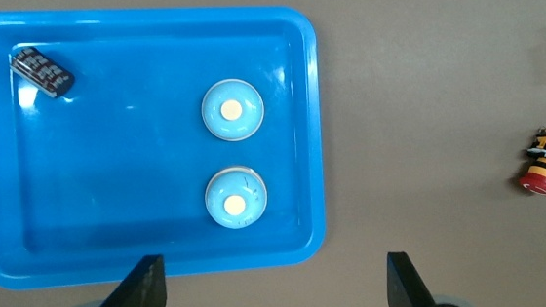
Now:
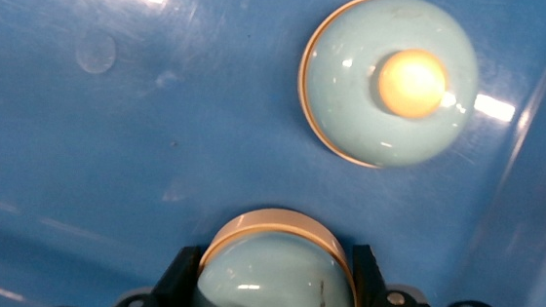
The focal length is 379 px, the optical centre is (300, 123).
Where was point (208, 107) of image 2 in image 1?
[178, 144]
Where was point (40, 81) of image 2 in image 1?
[115, 162]
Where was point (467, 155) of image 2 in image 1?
[277, 120]
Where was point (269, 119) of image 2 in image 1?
[201, 139]
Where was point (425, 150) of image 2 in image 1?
[248, 126]
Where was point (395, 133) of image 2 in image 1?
[234, 125]
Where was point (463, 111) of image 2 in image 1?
[254, 109]
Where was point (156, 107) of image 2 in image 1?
[159, 152]
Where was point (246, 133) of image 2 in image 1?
[195, 147]
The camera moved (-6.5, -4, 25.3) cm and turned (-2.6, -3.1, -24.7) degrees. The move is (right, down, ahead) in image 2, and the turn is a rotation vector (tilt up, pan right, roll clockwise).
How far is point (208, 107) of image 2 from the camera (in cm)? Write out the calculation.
Same point in image 1: (178, 144)
Lens distortion: small
Without the rotation = (178, 144) rotated by (2.6, 3.1, 24.7) degrees = (205, 79)
Parallax in y = 79 - 107 = -28 px
Pixels from centre = 79 - 123 = -44 px
Depth = (focal length * move down - pixels from centre * move ahead) / parallax = (379 * (-4) - (-44) * 25.3) / (-28) = (-1516 - (-1113.2)) / (-28) = -402.8 / (-28) = 14.4 cm
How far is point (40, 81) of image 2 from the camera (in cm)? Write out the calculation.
Same point in image 1: (115, 162)
Lens distortion: small
Without the rotation = (115, 162) rotated by (2.6, 3.1, 24.7) degrees = (143, 70)
Parallax in x = 143 - 40 = 103 px
Pixels from centre = 143 - 300 = -157 px
Depth = (focal length * move right - pixels from centre * move ahead) / parallax = (379 * (-6.5) - (-157) * 25.3) / 103 = (-2463.5 - (-3972.1)) / 103 = 1508.6 / 103 = 14.6 cm
